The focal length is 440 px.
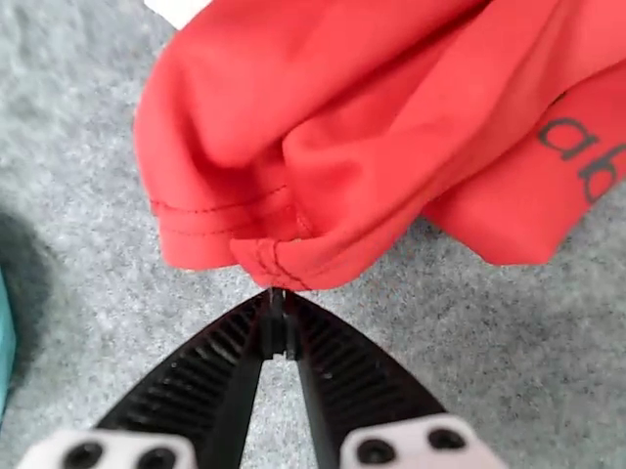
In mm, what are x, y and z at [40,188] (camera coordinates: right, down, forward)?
(-91, -14, 155)

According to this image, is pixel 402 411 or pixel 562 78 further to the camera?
pixel 562 78

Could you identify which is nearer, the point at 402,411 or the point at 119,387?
the point at 402,411

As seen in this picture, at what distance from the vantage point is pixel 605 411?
151mm

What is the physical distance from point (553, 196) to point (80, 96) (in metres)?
0.147

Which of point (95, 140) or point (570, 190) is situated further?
point (95, 140)

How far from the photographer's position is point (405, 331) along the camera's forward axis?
0.153 meters

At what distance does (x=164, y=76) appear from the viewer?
0.115m

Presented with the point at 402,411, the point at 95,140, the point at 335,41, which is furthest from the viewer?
the point at 95,140

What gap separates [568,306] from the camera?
0.146m

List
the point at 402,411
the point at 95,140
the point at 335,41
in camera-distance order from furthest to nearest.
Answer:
the point at 95,140 → the point at 335,41 → the point at 402,411

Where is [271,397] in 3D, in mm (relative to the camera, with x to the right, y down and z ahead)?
(-11, 61, 162)

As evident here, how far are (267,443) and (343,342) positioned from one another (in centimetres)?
8.3

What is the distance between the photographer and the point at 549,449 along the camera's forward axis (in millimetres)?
155

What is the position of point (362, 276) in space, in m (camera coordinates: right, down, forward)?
(0.021, 0.016, 0.151)

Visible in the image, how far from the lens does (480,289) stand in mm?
148

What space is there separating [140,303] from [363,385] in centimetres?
9.9

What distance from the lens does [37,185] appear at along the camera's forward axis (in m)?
0.155

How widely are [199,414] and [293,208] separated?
0.229 ft

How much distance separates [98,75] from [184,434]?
12.0 cm

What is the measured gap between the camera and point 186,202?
122 mm

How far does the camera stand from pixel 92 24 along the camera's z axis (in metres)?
0.144

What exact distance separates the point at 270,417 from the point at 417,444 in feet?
0.333
